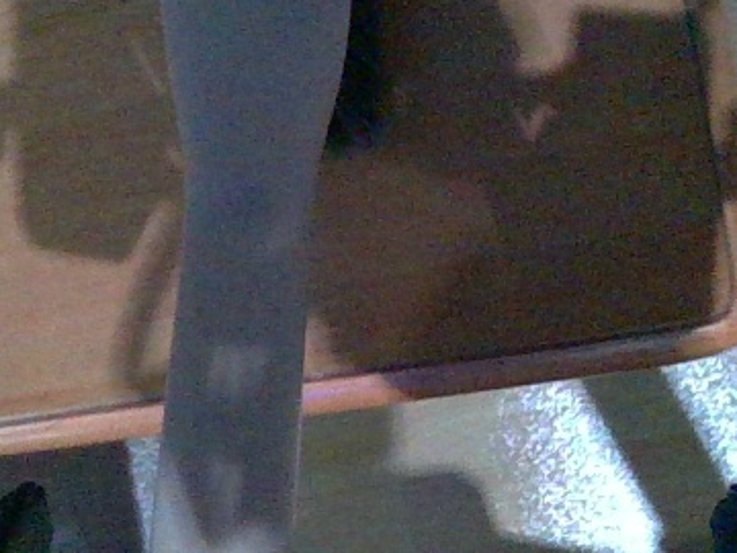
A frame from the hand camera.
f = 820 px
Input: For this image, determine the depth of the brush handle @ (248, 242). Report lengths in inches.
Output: 5.2 in.
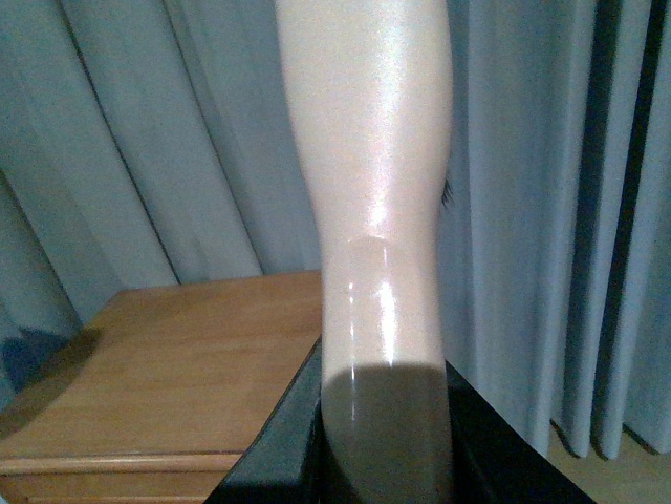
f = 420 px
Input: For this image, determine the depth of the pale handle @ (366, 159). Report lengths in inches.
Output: 3.1 in.
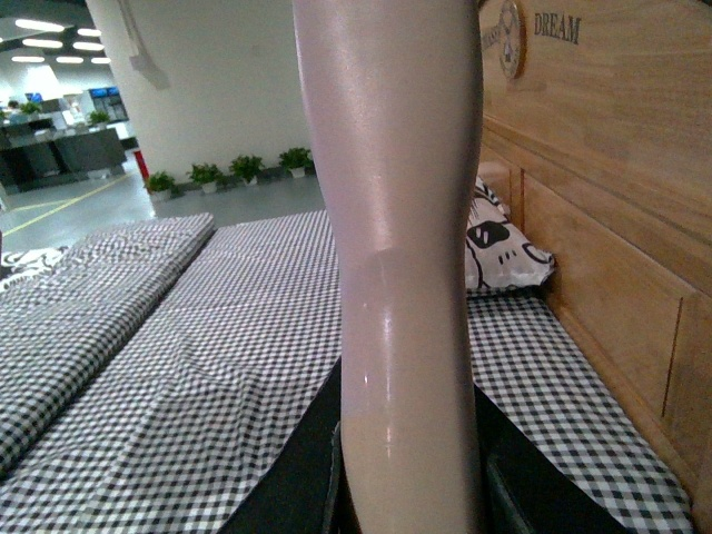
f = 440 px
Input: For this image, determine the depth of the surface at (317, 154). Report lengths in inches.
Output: 3.6 in.
